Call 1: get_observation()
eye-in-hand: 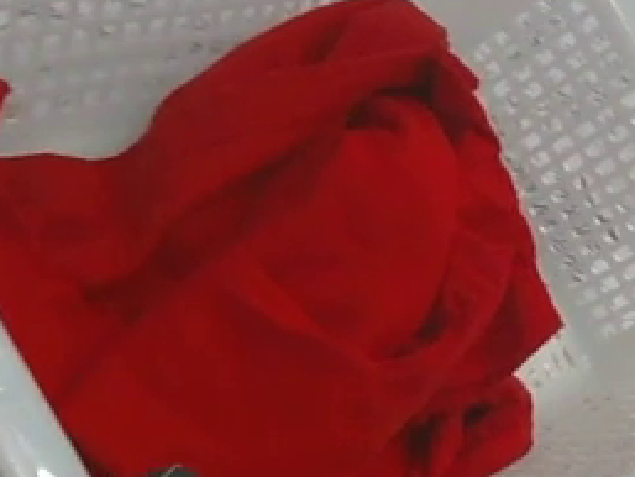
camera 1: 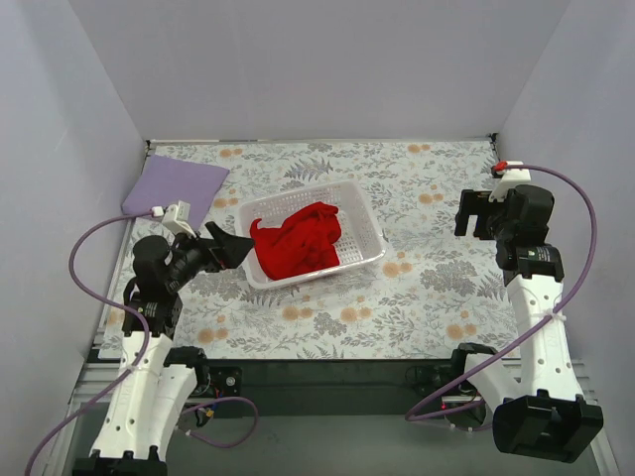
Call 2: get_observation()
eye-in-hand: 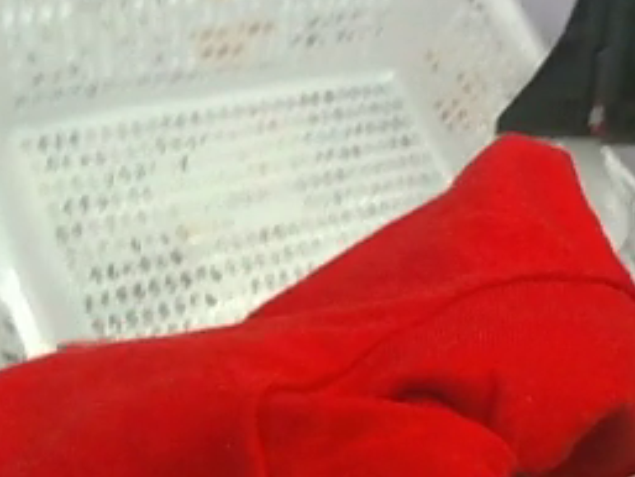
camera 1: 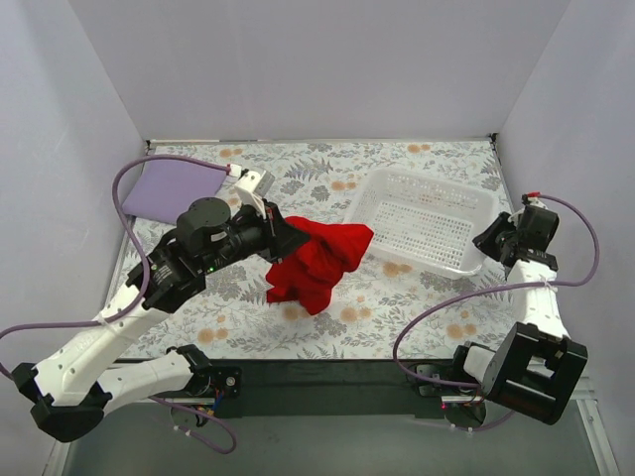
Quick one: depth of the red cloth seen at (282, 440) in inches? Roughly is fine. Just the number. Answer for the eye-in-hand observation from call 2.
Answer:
5
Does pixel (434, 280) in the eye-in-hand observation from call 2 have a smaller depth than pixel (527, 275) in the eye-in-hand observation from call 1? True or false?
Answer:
true
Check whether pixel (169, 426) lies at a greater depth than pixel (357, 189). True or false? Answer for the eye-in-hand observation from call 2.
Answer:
false
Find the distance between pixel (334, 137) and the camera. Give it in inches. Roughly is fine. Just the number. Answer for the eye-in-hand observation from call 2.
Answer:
28
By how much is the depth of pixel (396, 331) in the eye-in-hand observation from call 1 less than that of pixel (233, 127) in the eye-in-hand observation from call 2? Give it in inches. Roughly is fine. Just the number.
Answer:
14
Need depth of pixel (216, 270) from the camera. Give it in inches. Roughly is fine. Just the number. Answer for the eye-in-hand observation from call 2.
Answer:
25
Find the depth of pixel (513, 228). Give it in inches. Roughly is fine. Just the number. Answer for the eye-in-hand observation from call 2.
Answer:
8
